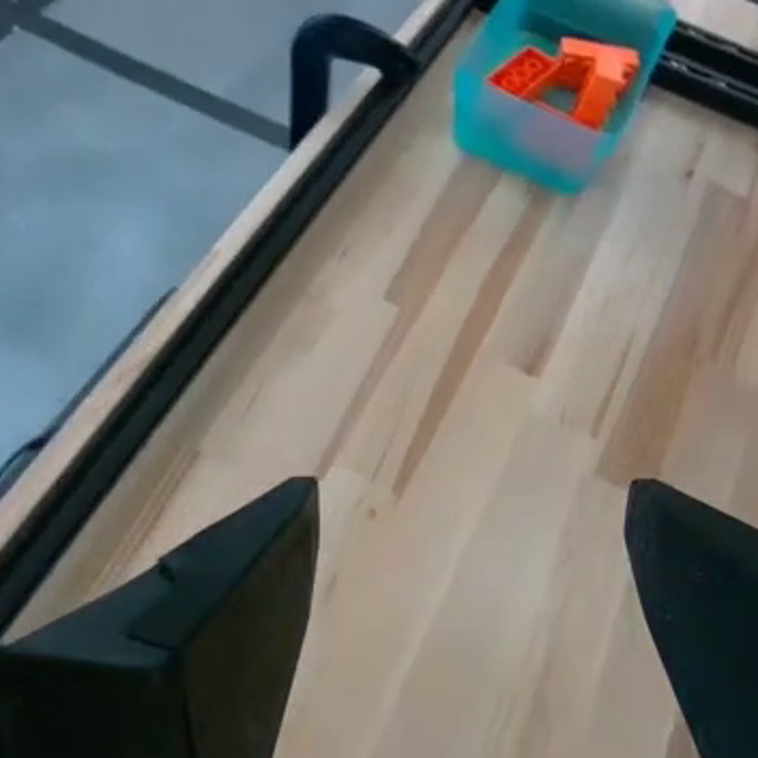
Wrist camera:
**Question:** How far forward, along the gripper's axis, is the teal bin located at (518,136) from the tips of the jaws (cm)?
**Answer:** About 43.8 centimetres.

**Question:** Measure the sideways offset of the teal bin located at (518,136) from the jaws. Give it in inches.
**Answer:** Roughly 2.3 inches to the right for the teal bin located at (518,136).

